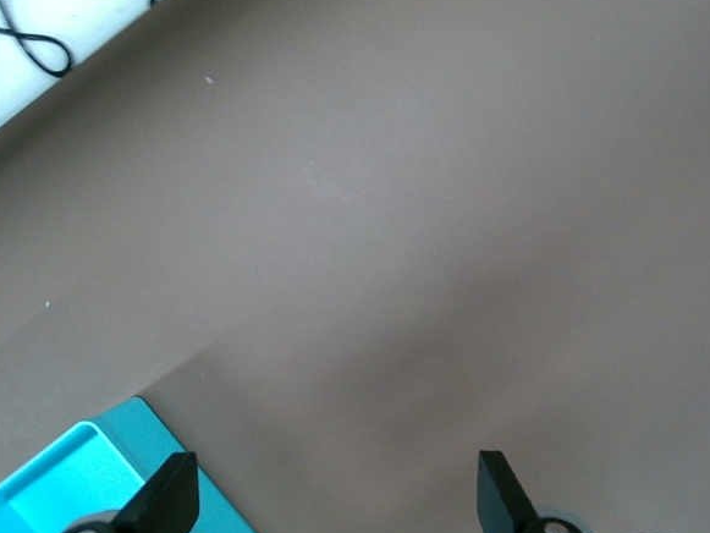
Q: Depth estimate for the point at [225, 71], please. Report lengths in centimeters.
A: That's 53.4 cm.
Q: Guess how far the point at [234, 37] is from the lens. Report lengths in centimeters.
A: The point at [234, 37] sits about 53.0 cm away.
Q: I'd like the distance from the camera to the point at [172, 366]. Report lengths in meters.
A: I'd estimate 0.571 m.
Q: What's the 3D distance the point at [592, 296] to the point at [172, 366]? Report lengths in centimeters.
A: Approximately 50.2 cm.
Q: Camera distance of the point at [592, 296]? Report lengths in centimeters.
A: Estimated at 53.7 cm.
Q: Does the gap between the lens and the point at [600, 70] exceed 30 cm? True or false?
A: True
